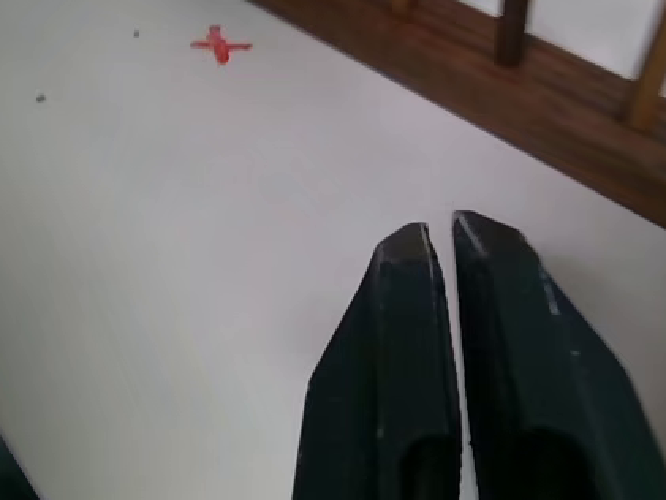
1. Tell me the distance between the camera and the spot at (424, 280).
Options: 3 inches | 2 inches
3 inches
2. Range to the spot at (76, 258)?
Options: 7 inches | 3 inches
7 inches
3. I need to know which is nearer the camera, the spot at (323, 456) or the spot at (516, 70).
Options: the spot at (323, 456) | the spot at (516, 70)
the spot at (323, 456)
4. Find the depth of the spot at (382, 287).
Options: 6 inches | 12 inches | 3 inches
3 inches
